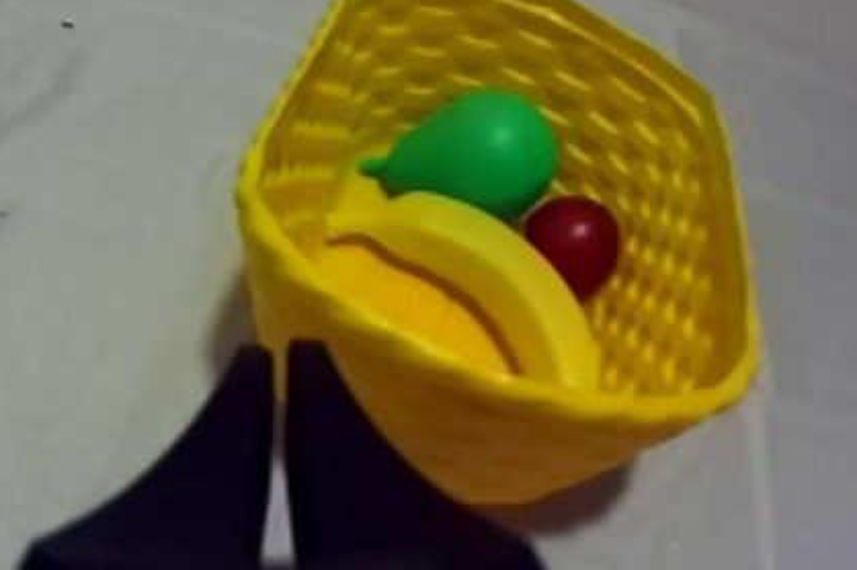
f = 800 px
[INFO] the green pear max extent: 72 mm
